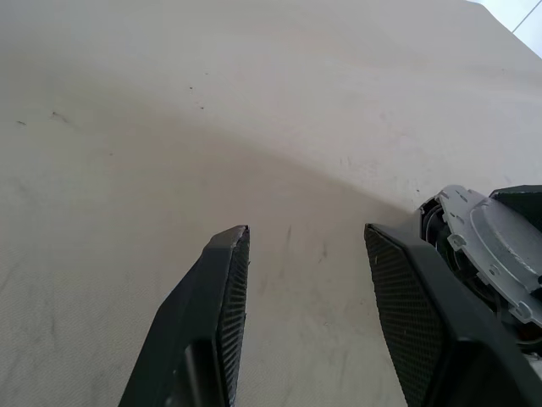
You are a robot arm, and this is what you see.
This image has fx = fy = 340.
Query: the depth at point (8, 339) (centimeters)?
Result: 11.0 centimetres
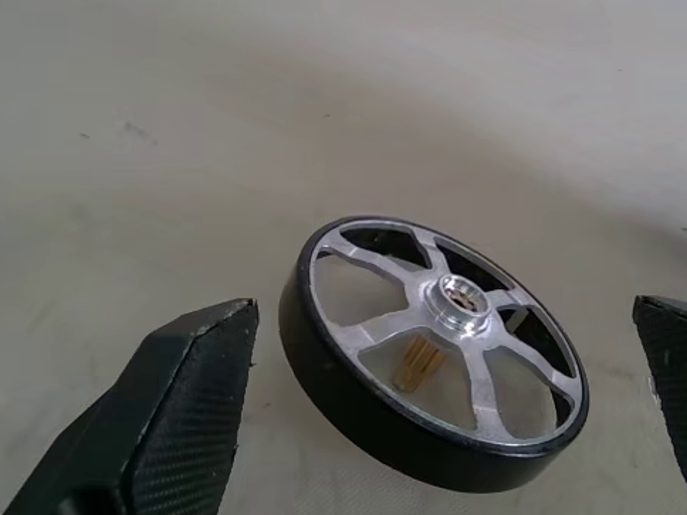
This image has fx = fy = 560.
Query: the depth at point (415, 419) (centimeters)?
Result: 10.7 centimetres
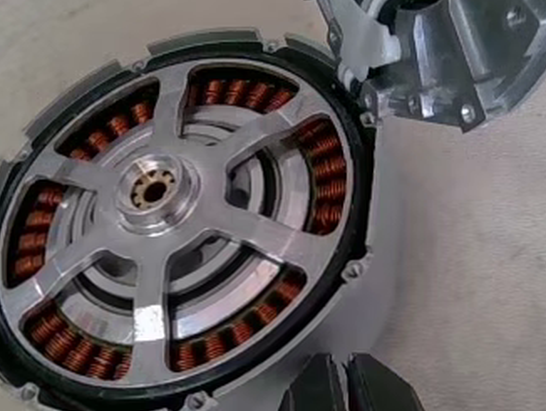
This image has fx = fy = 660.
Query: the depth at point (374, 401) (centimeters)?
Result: 8.1 centimetres
